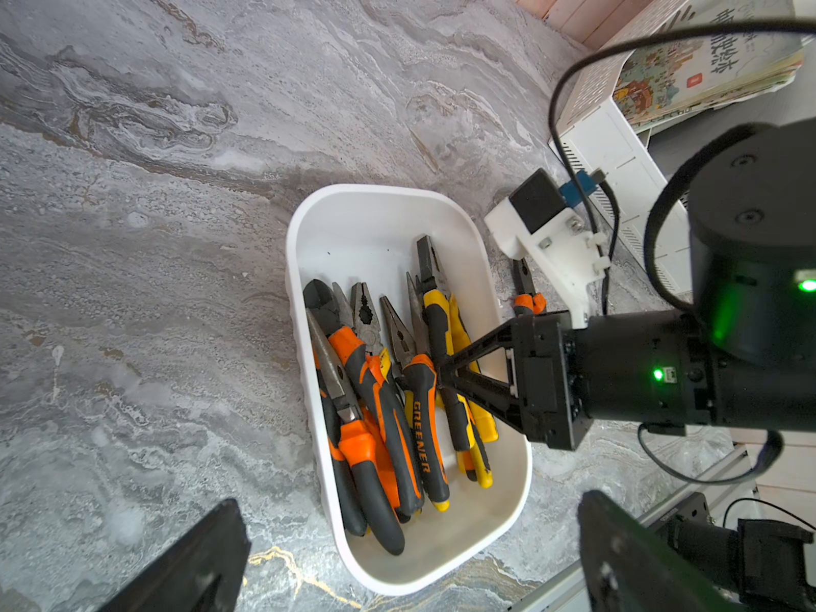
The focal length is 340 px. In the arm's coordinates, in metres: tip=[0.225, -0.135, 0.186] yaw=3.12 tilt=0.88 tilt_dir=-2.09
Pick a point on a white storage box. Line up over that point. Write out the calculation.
White storage box: at (357, 228)
Spot straight below the gripper: (287, 454)
Error right in the image ≈ 0.034 m
Error up in the image ≈ 0.159 m
Image right, in the arm's axes = (cos(yaw), sin(yaw)) = (cos(3.12), sin(3.12)) = (-1.000, 0.022)
Image up, in the arm's axes = (-sin(yaw), cos(yaw)) = (-0.022, -1.000)
Move = error right * image right + error up * image up = 0.034 * (-1.000, 0.022) + 0.159 * (-0.022, -1.000) = (-0.037, -0.158) m
Target = tip + move = (0.225, -0.135) + (-0.037, -0.158) = (0.188, -0.293) m
Distance to move = sqrt((-0.037)^2 + (-0.158)^2) = 0.162 m
Lined up to begin with (within 0.02 m)? 0.162 >= 0.02, so no
